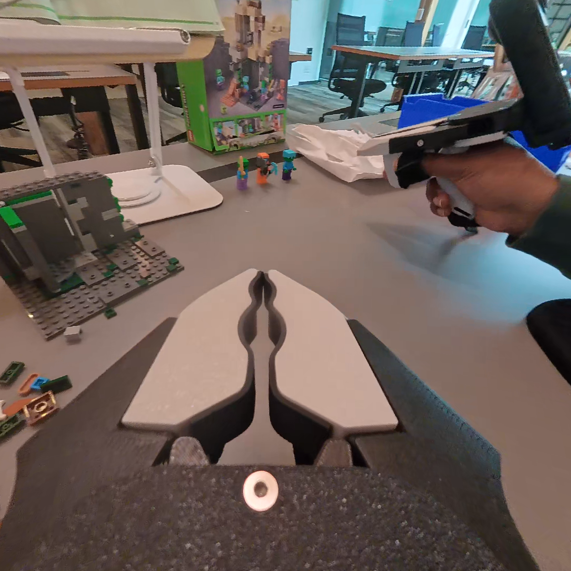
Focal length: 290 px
Distance of the spot at pixel (340, 304) from the lens? No need to be exact. Answer: approx. 27 cm
Distance of the spot at pixel (471, 185) from the lens? No need to be exact. Answer: approx. 29 cm
Distance of the spot at pixel (438, 98) from the lens? No need to be exact. Answer: approx. 72 cm
Distance of the spot at pixel (293, 456) from the lens? No need to be exact. Answer: approx. 17 cm
